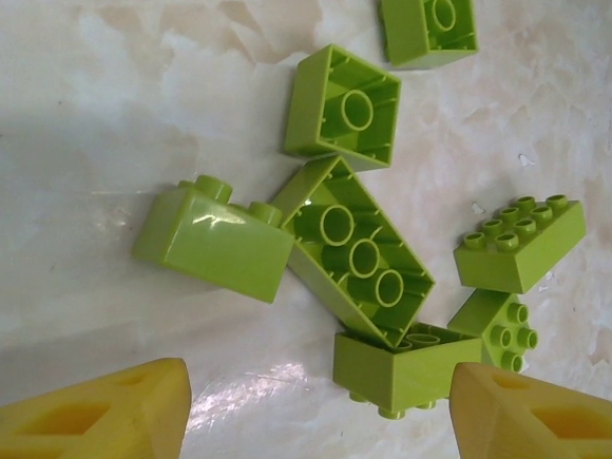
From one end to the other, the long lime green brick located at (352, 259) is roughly 6.7 cm.
